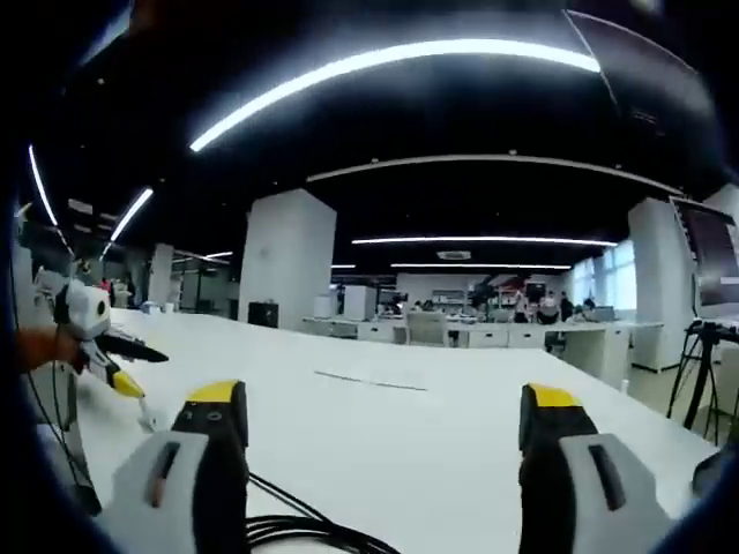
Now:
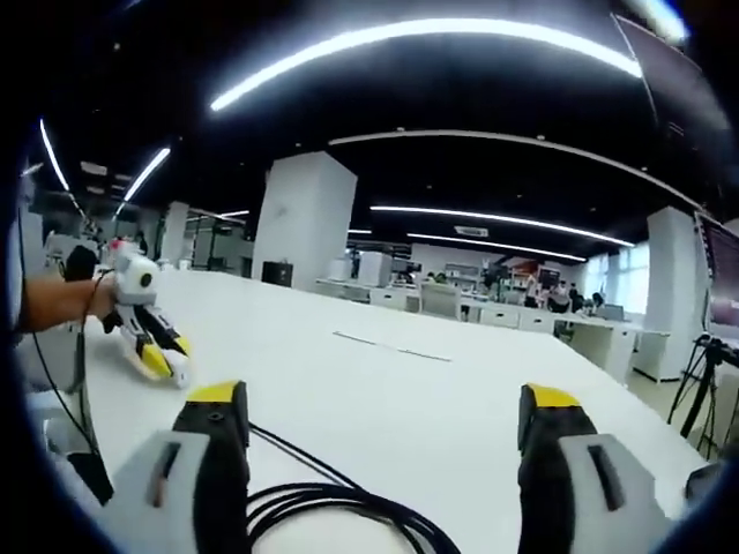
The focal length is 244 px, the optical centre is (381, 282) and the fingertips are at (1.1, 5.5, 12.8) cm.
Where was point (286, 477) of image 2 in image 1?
[260, 509]
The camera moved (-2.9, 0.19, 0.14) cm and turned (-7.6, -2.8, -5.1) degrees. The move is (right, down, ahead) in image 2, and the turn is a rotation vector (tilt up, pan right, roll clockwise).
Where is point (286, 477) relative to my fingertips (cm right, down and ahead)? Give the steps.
Match in image 1: (260, 509)
Lens distortion: too large to triangulate
Estimated depth ≈ 13.9 cm
Right of the camera ≈ -7.7 cm
Down from the camera ≈ 15.8 cm
From the fingertips = (right, down, depth) - fingertips = (-7.7, 15.8, 13.9) - (1.1, 5.5, 12.8) = (-8.8, 10.3, 1.1) cm
Is that point where the fingertips would close? no
